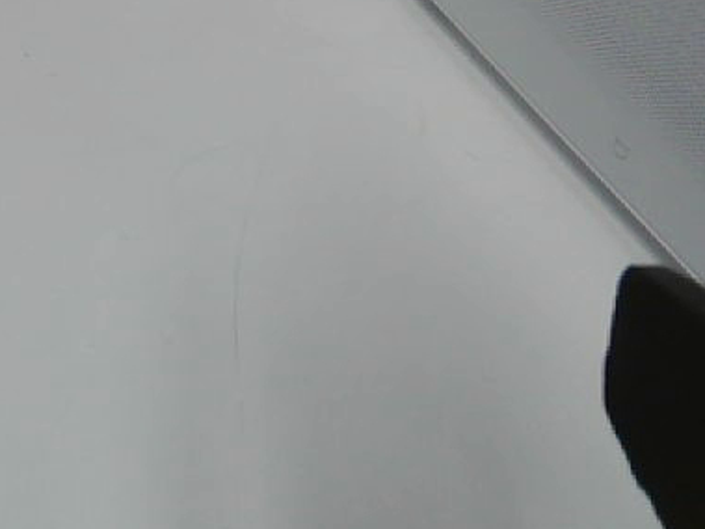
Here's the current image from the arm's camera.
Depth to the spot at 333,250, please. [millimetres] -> 428 millimetres.
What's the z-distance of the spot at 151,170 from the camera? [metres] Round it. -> 0.45 metres.
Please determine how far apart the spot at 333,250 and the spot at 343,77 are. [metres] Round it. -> 0.11 metres.
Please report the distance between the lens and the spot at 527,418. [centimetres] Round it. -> 39 centimetres.
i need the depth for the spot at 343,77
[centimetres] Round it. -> 49 centimetres.
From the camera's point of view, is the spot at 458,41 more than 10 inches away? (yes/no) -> Yes.
